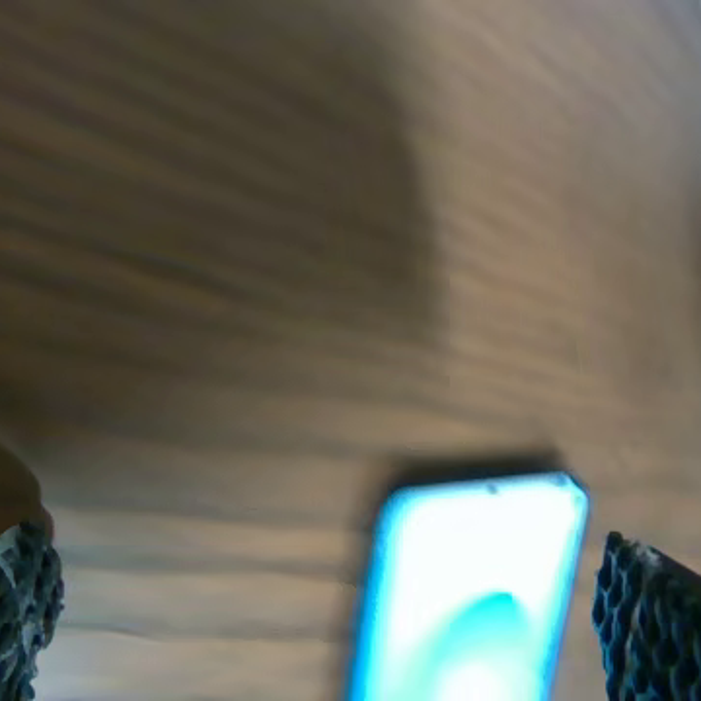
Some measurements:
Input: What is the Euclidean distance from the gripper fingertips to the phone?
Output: roughly 7.3 cm
